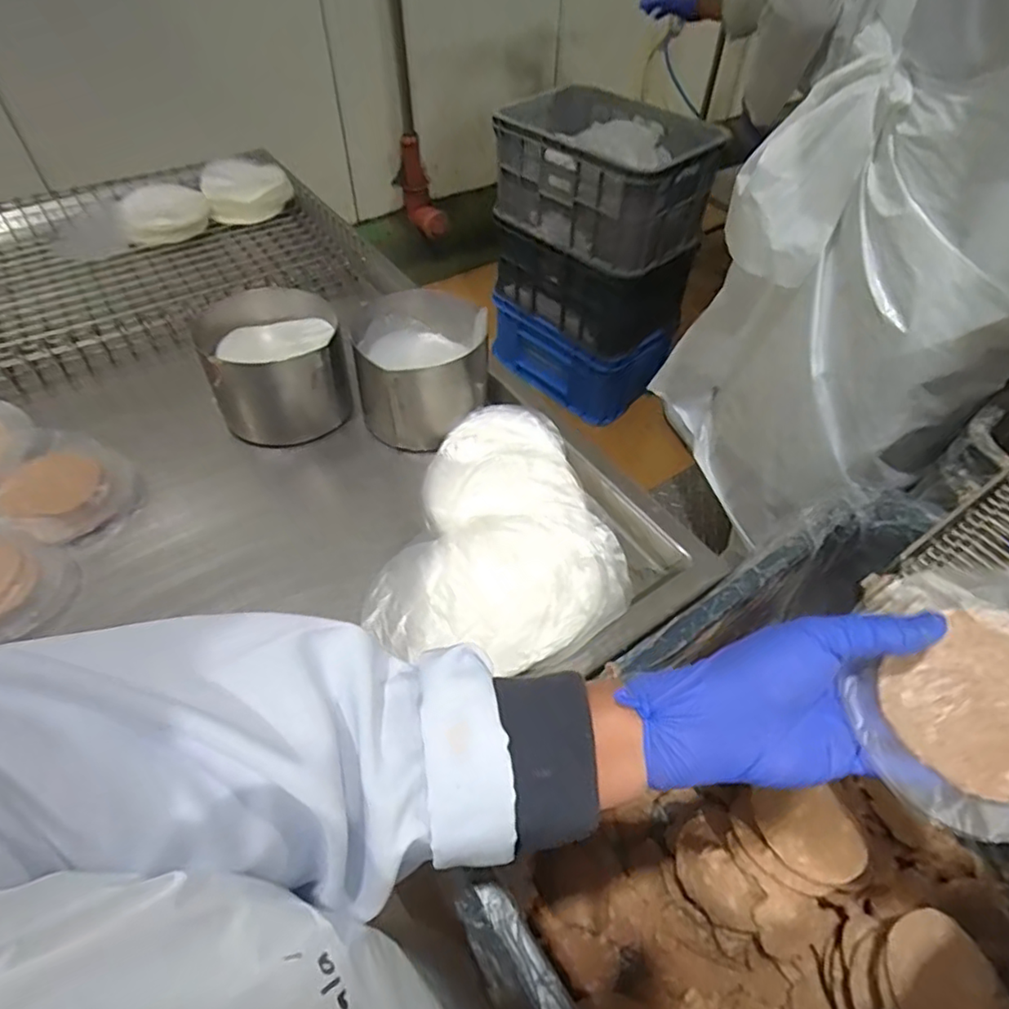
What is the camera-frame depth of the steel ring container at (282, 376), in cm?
66.0
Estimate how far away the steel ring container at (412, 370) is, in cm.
66.5
